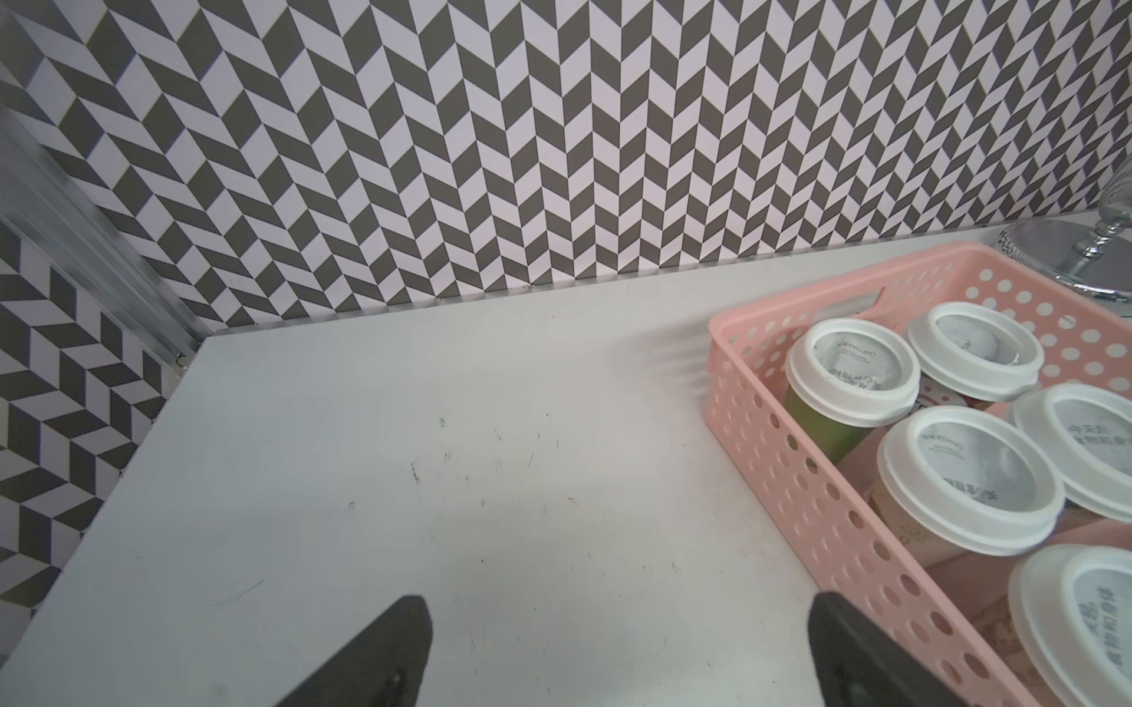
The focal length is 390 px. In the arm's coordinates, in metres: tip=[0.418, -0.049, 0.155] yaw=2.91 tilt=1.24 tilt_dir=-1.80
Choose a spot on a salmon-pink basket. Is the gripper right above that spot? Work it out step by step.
Salmon-pink basket: pixel (855, 558)
Spot straight below the gripper: (598, 697)
Error right in the picture: about 0.121 m
Error up in the picture: about 0.042 m
Picture right, in the arm's axes = (cos(yaw), sin(yaw)) = (cos(2.91), sin(2.91)) = (-0.973, 0.230)
Picture up, in the arm's axes = (-sin(yaw), cos(yaw)) = (-0.230, -0.973)
Move = error right * picture right + error up * picture up = 0.121 * (-0.973, 0.230) + 0.042 * (-0.230, -0.973) = (-0.127, -0.013) m
New position = tip + move = (0.418, -0.049) + (-0.127, -0.013) = (0.291, -0.062) m
Distance to move = sqrt((-0.127)^2 + (-0.013)^2) = 0.128 m
Lined up (within 0.02 m)? 0.128 >= 0.02, so no
